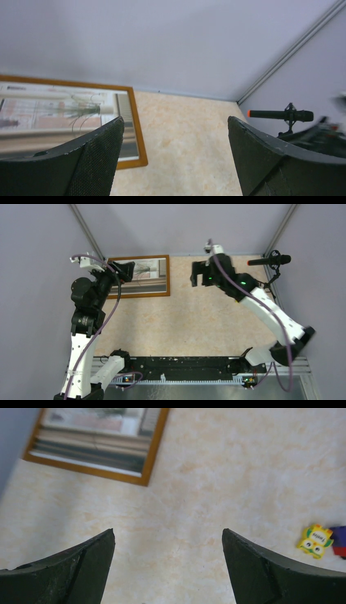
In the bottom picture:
am i left of the small yellow owl toy @ [314, 540]
Return a boolean. -> True
How much reach is still needed along the approach axis to get level with the small yellow owl toy @ [314, 540], in mm? A rough figure will do. -> 115 mm.
